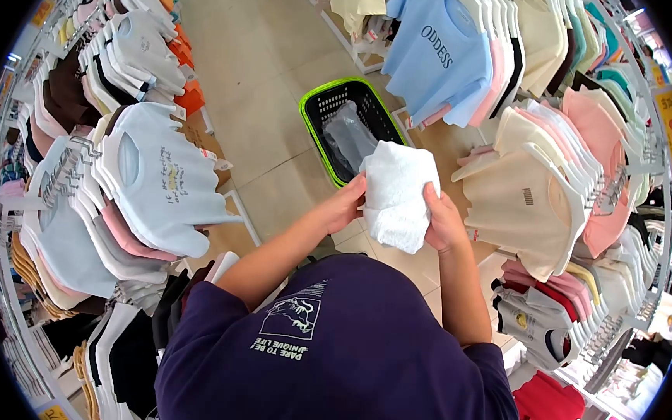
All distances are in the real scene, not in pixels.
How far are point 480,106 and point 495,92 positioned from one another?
2.53 inches

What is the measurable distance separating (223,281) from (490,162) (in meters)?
0.817

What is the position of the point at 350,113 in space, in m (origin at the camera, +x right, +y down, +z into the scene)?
(0.072, -0.506, 1.171)

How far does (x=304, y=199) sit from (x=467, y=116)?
1.048 meters

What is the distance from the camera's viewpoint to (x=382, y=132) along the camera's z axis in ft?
3.686

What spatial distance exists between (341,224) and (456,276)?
241 millimetres

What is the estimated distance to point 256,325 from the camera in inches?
9.23

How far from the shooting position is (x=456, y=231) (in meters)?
0.358

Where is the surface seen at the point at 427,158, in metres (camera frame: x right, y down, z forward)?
(0.149, -0.084, 0.360)

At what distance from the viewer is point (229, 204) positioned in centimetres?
132.2

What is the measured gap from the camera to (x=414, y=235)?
379 mm

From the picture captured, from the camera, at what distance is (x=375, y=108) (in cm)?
106.3

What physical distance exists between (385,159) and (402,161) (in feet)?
0.115

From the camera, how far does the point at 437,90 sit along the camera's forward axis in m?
0.641

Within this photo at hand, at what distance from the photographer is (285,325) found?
0.780ft

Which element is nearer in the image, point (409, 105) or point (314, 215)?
point (314, 215)

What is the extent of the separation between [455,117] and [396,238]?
1.460ft

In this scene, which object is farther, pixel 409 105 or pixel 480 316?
pixel 409 105

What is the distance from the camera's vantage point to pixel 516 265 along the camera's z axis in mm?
773

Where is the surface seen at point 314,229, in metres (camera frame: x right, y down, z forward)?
(-0.038, 0.035, 0.420)
